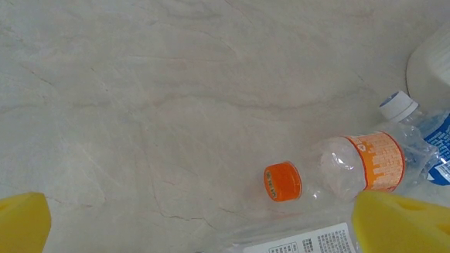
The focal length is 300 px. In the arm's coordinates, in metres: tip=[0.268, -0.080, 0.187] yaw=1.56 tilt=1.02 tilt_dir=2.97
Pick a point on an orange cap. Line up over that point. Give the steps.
Orange cap: at (282, 178)
Where the gripper would land: (146, 250)
Error right in the picture: about 0.100 m
Error up in the picture: about 0.050 m
Picture right, in the arm's axes = (cos(yaw), sin(yaw)) = (cos(1.56), sin(1.56)) = (0.011, 1.000)
Picture up, in the arm's axes = (-sin(yaw), cos(yaw)) = (-1.000, 0.011)
Move = error right * picture right + error up * picture up = 0.100 * (0.011, 1.000) + 0.050 * (-1.000, 0.011) = (-0.049, 0.101) m
Goal = tip + move = (0.268, -0.080) + (-0.049, 0.101) = (0.219, 0.021) m
Distance to move = sqrt((-0.049)^2 + 0.101^2) = 0.112 m
Lined up before moving (within 0.02 m)? 0.112 >= 0.02, so no
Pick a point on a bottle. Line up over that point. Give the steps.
Bottle: at (386, 158)
Where the gripper would land: (146, 250)
Error right in the picture: about 0.186 m
Error up in the picture: about 0.064 m
Picture right, in the arm's axes = (cos(yaw), sin(yaw)) = (cos(1.56), sin(1.56)) = (0.011, 1.000)
Picture up, in the arm's axes = (-sin(yaw), cos(yaw)) = (-1.000, 0.011)
Move = error right * picture right + error up * picture up = 0.186 * (0.011, 1.000) + 0.064 * (-1.000, 0.011) = (-0.062, 0.187) m
Goal = tip + move = (0.268, -0.080) + (-0.062, 0.187) = (0.206, 0.107) m
Distance to move = sqrt((-0.062)^2 + 0.187^2) = 0.197 m
Lined up before moving (within 0.02 m)? 0.197 >= 0.02, so no
